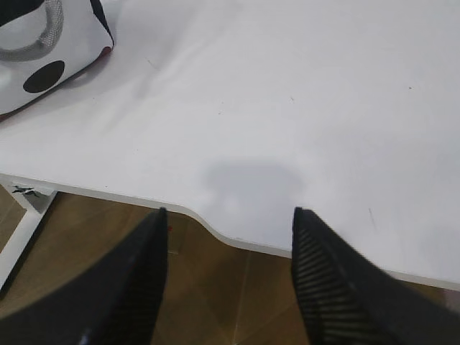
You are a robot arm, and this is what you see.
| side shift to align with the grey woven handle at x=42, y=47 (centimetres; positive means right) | -17.3 |
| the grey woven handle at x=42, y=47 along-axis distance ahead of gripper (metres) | 0.261 |
